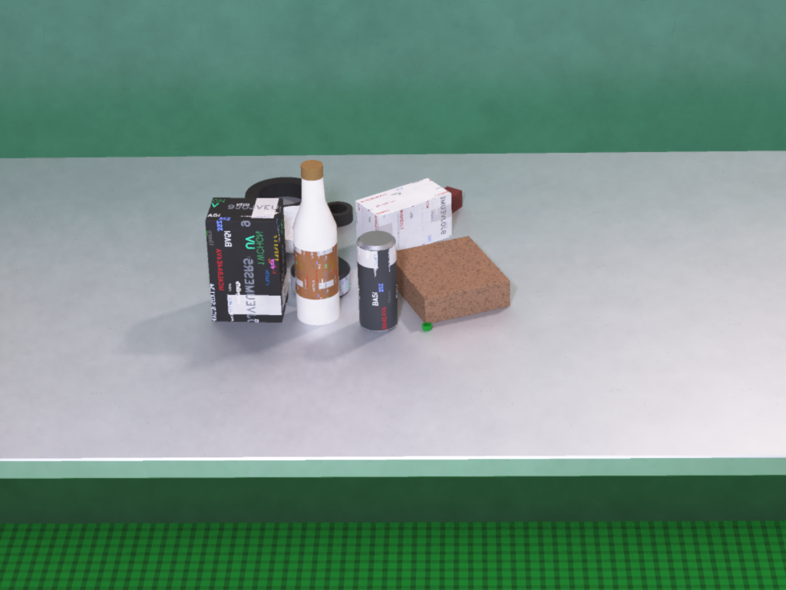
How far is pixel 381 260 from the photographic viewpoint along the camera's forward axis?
2.970 meters

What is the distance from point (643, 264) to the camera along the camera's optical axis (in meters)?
3.181

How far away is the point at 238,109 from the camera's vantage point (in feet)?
12.031

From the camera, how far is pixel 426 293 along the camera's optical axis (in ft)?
9.957

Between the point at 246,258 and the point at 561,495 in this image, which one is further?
the point at 561,495

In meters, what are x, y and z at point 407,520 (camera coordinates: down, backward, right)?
(0.414, -4.061, 0.026)

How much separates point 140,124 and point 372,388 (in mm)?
967

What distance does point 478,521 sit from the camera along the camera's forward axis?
4.058 metres

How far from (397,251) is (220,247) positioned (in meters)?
0.277

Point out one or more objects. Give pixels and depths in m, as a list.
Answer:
- bottle [315,251]: 2.994 m

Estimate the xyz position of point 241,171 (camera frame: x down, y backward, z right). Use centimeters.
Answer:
(-19.4, -348.0, -23.9)

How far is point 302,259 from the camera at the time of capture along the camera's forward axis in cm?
300.6

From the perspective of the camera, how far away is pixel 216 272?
9.931 feet

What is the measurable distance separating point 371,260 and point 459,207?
409mm

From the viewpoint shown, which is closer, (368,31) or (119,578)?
(368,31)

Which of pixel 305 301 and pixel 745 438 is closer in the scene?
pixel 745 438

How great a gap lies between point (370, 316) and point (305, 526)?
1.125 metres

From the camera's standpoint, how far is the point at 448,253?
123.51 inches
